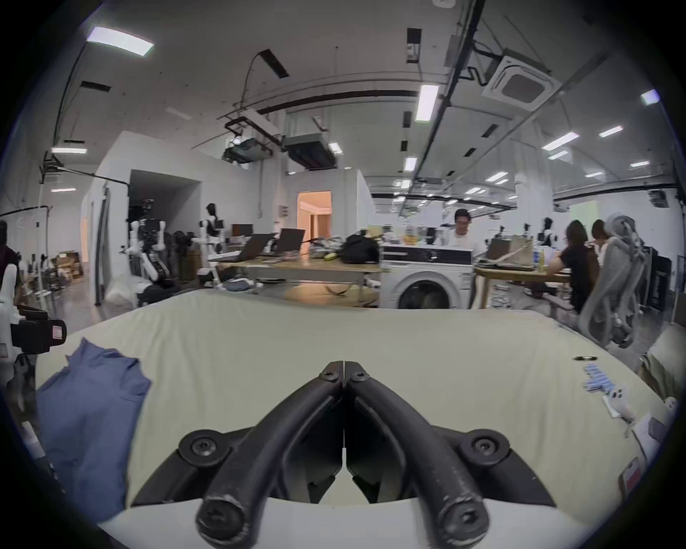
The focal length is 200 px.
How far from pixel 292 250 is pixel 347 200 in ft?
16.00

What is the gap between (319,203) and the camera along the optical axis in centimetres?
633.2

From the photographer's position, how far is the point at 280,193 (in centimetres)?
578.7

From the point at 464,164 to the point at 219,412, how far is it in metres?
10.26

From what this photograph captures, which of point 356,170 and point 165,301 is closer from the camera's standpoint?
point 165,301

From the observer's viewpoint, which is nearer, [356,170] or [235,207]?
[235,207]

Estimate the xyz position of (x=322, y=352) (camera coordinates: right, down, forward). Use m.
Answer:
(-0.056, 0.210, 0.523)

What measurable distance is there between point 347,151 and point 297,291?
803.0 cm

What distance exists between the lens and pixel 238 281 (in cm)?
197.1

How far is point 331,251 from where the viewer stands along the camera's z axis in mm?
1336

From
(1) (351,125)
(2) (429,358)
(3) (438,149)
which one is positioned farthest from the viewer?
(3) (438,149)

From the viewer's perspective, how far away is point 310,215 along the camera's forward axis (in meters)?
6.59

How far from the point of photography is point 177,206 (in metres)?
3.88

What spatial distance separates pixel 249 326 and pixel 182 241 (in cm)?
425.7

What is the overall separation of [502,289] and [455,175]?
6.47m

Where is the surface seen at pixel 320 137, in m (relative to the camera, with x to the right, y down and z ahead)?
(-0.562, -3.438, 4.305)

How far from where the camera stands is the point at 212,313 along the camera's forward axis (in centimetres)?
71.8

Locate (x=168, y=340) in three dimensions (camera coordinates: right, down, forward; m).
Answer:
(-0.540, 0.204, 0.454)

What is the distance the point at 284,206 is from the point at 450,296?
5942 mm

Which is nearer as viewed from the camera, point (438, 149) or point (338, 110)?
point (338, 110)

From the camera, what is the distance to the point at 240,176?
499.8 centimetres

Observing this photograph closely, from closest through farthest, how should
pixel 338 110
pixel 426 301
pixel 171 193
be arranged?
pixel 426 301 → pixel 171 193 → pixel 338 110

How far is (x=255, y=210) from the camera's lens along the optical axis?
5613mm
